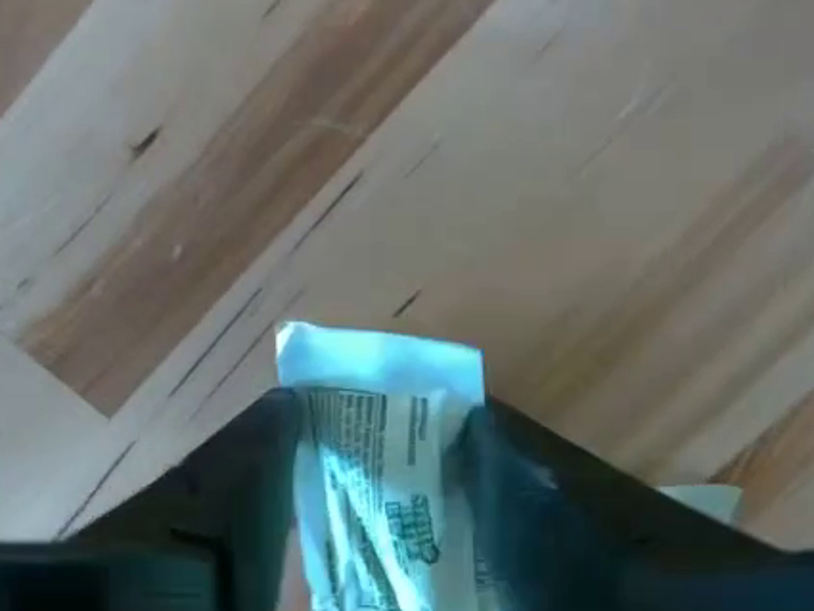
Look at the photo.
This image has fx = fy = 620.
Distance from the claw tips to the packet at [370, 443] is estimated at 1.1 cm.
